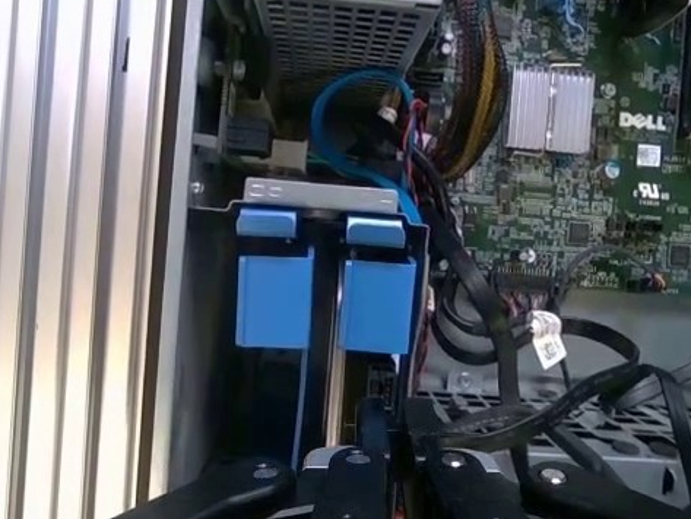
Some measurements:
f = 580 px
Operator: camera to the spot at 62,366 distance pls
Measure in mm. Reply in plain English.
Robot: It's 326mm away.
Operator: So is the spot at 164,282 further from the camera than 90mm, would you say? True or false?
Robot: True.
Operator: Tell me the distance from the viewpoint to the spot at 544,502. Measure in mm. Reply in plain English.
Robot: 100mm, roughly.
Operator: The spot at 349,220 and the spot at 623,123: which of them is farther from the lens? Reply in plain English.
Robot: The spot at 623,123, I'd say.
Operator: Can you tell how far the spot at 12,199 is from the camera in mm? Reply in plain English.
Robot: Estimated at 318mm.
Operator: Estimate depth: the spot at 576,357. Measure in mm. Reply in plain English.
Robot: It's about 322mm away.
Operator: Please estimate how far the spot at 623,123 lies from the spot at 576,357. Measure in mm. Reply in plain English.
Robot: About 130mm, straight-line.
